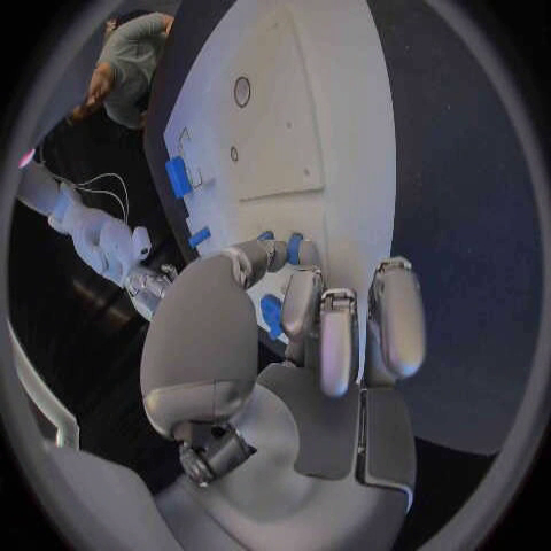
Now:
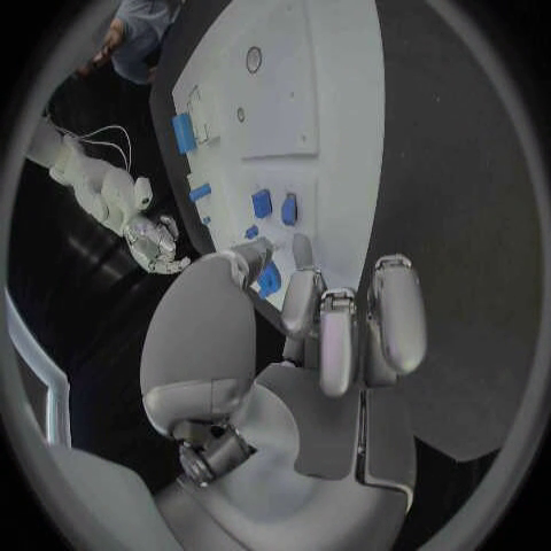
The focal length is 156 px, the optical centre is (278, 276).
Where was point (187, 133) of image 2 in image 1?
[181, 178]
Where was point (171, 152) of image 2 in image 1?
[168, 196]
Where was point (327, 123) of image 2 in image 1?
[331, 151]
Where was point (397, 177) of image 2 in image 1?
[413, 201]
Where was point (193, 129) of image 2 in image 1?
[187, 172]
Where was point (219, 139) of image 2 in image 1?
[214, 181]
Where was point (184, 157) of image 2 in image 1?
[181, 201]
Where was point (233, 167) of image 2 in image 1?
[231, 209]
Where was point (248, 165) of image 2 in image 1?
[247, 207]
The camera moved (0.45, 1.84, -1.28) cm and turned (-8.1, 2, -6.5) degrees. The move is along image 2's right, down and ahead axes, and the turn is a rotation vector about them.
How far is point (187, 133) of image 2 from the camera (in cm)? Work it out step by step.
Same point in image 1: (181, 178)
Lens distortion: too large to triangulate
Depth by eye ≈ 20.5 cm
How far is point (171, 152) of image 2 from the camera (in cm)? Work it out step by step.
Same point in image 1: (168, 196)
Lens distortion: too large to triangulate
Depth by eye ≈ 34.6 cm
